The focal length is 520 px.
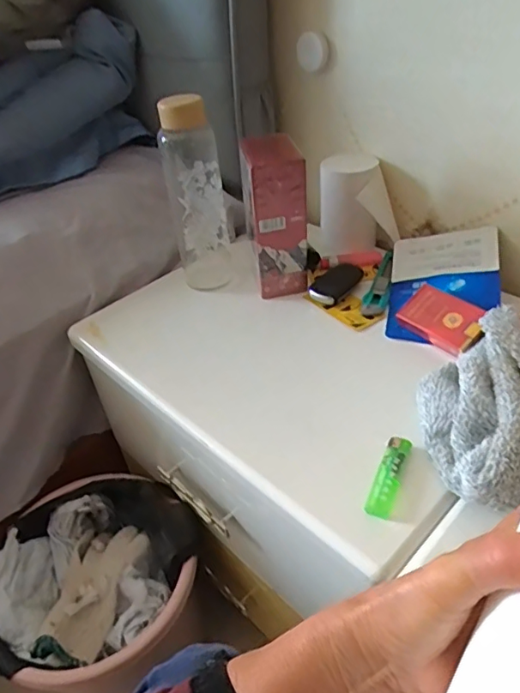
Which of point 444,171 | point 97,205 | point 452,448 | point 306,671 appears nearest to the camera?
point 306,671

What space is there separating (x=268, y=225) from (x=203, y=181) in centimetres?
9.0

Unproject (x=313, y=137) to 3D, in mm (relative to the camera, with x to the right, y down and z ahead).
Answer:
(78, -305, 757)

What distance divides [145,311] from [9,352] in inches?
6.61

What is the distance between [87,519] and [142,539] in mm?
90

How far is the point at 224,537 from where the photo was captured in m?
0.560

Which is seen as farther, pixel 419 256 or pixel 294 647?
pixel 419 256

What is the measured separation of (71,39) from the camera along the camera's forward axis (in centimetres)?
73.4

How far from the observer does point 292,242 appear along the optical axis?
62.3 cm

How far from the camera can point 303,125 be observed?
0.761m

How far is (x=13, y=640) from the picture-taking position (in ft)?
1.913

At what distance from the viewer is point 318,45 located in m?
0.673

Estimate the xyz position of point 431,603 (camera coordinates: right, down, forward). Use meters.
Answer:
(0.074, 0.111, 0.225)

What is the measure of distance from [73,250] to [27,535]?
15.14 inches

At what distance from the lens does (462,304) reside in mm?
568

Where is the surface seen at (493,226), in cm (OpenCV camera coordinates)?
(28.2, -14.4, 62.5)

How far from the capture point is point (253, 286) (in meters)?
0.683

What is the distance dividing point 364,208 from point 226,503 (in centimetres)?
41.2

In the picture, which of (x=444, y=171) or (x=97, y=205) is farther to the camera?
(x=97, y=205)

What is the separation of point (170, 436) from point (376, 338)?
378 mm

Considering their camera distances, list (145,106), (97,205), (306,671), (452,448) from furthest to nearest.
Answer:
1. (145,106)
2. (97,205)
3. (452,448)
4. (306,671)

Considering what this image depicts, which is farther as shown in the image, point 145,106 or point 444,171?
point 145,106

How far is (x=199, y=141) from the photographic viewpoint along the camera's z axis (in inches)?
23.09
